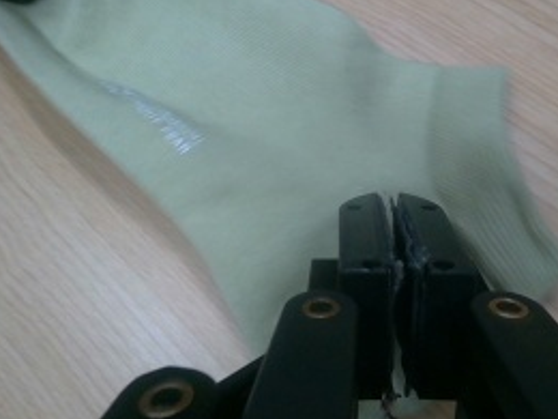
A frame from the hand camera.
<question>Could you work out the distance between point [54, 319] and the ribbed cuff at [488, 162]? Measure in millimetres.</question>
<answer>about 112 millimetres</answer>
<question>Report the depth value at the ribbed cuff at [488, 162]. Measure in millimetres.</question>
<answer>about 94 millimetres</answer>
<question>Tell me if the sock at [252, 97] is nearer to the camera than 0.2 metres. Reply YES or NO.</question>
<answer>YES</answer>
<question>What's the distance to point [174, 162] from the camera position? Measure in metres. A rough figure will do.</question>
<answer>about 0.11 metres</answer>
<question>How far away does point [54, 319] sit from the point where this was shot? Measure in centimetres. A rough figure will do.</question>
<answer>about 13 centimetres</answer>
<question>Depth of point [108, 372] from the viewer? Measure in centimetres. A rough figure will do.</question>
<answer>about 12 centimetres</answer>
